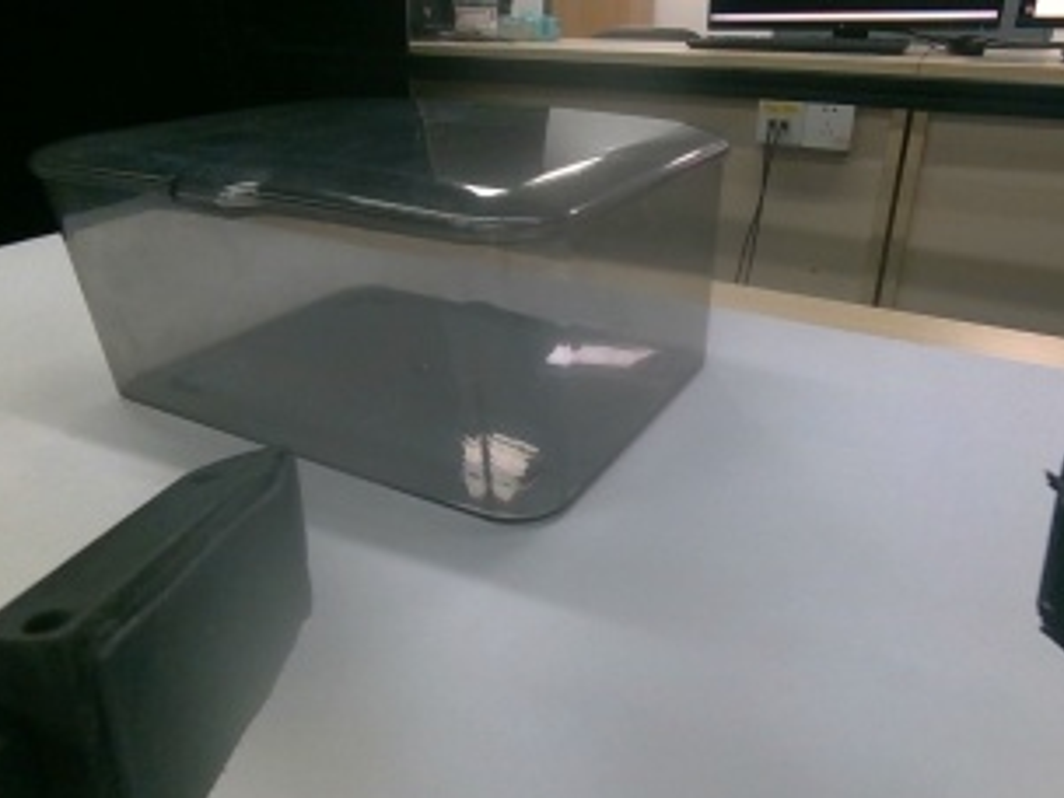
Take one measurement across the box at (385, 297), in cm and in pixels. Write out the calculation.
Actual size: about 25.5 cm
Edges: (75, 265), (705, 331)
Size in the image = sqrt((705 - 75)^2 + (331 - 265)^2) = 633 px
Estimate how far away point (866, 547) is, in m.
0.24
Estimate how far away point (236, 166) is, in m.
0.24
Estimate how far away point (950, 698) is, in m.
0.19
